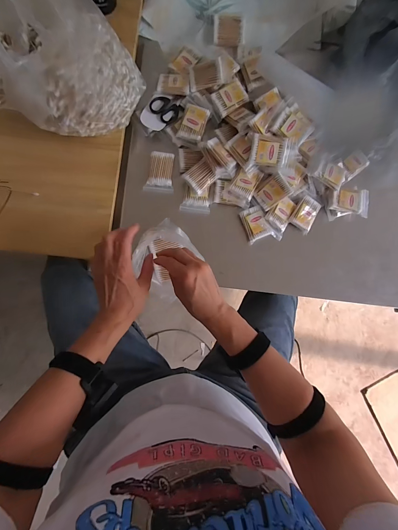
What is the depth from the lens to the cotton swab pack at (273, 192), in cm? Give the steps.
Opposite edges: (257, 202), (285, 182)
Actual size across the line of sight: about 7.6 cm
Apparent size = sqrt((285 - 257)^2 + (202 - 182)^2) = 34 px
Focal length: about 260 px
Distance from the camera = focal length * actual size / apparent size = 260 * 7.6 / 34 = 58.1 cm
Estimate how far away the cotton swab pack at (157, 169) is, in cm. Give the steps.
Opposite edges: (159, 151), (159, 191)
Actual size across the line of sight: about 8.7 cm
Apparent size = 191 - 151 = 40 px
Distance from the camera = focal length * actual size / apparent size = 260 * 8.7 / 40 = 56.5 cm
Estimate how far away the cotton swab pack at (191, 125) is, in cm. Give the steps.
Opposite edges: (199, 106), (187, 140)
Actual size across the line of sight: about 8.0 cm
Apparent size = sqrt((199 - 187)^2 + (140 - 106)^2) = 36 px
Distance from the camera = focal length * actual size / apparent size = 260 * 8.0 / 36 = 57.8 cm
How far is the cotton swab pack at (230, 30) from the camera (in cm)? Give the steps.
Opposite edges: (228, 14), (228, 48)
Actual size across the line of sight: about 7.6 cm
Apparent size = 48 - 14 = 34 px
Distance from the camera = focal length * actual size / apparent size = 260 * 7.6 / 34 = 58.1 cm
